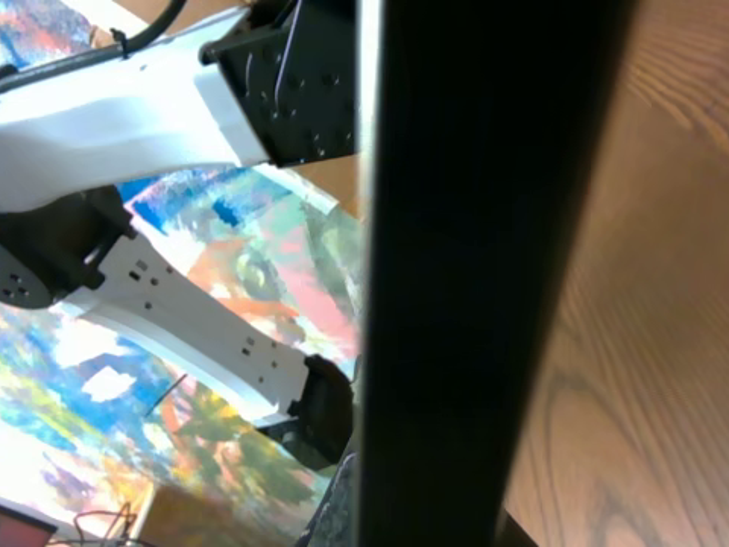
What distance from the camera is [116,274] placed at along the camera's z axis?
35.6 centimetres

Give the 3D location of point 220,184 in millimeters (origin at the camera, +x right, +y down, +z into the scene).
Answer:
(-277, -173, 973)

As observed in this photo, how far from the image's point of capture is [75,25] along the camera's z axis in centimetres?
80.9

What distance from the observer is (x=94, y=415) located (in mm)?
1384

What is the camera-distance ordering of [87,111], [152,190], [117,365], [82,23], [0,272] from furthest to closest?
[117,365] → [152,190] → [82,23] → [0,272] → [87,111]

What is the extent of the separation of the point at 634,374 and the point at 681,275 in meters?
0.083

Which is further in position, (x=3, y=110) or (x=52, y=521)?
(x=52, y=521)

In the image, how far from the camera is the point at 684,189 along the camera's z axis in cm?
39.1

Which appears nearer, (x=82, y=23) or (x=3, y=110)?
(x=3, y=110)

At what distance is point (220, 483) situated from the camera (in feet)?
5.107

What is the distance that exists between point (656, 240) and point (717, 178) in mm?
64

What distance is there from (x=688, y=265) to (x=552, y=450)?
174mm

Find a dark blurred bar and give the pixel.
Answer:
(488, 274)

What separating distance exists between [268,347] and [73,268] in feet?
0.515

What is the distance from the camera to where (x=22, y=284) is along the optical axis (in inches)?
12.87

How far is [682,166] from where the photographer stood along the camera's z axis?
15.95 inches

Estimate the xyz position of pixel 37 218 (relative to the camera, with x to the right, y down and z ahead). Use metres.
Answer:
(-0.207, -0.035, 0.322)

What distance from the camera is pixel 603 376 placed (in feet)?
1.202
